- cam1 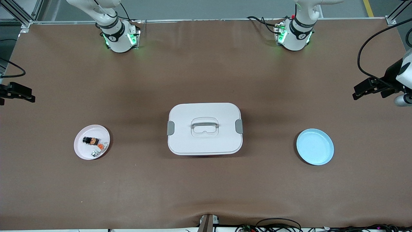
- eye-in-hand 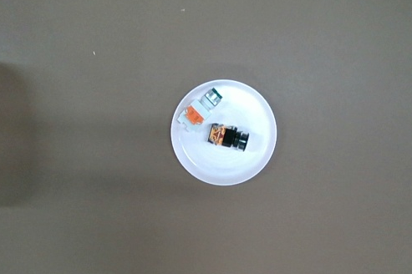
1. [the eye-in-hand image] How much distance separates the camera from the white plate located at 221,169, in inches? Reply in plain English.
The depth is 23.2 inches.
